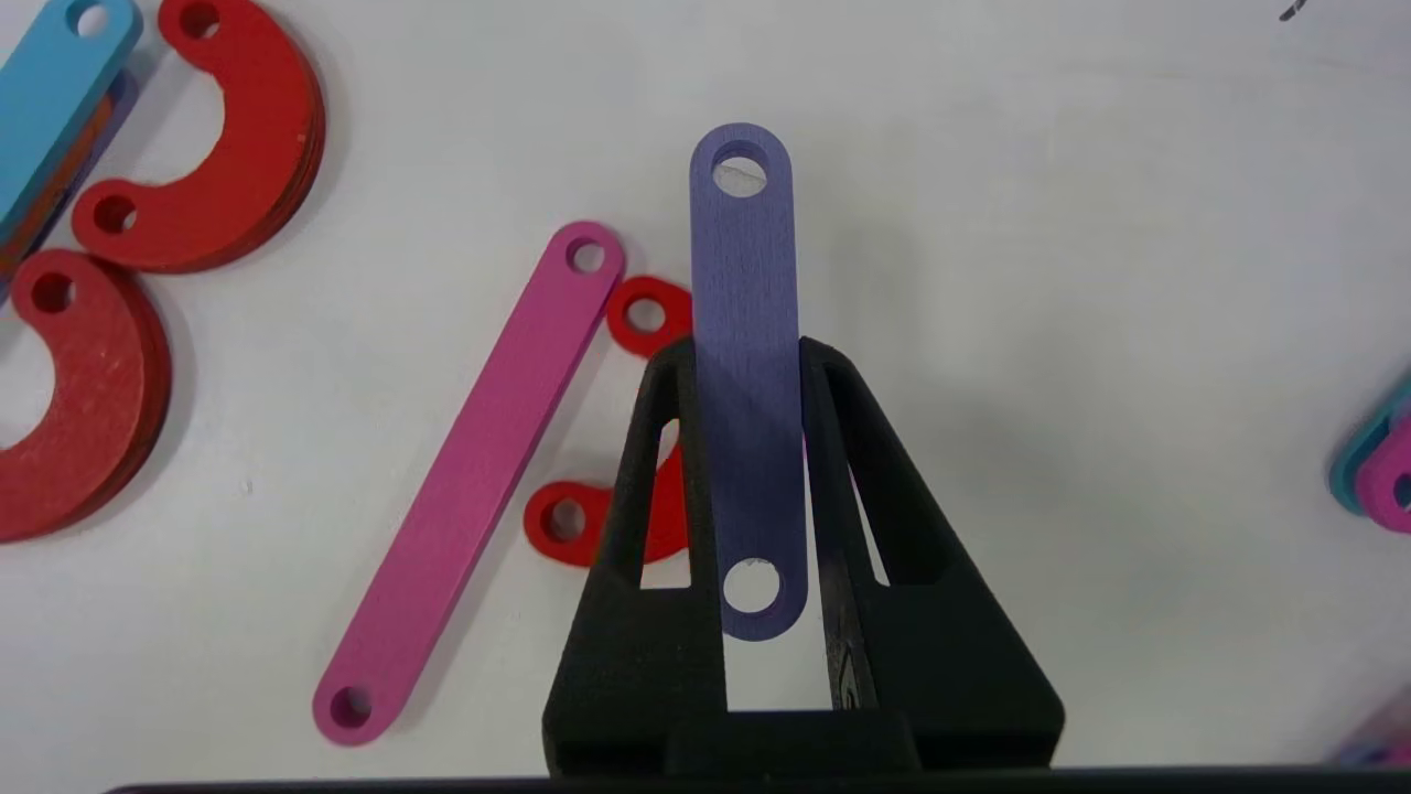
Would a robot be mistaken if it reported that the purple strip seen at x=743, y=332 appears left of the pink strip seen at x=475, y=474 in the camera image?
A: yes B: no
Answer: A
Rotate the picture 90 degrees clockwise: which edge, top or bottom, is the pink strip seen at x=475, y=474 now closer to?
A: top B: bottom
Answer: A
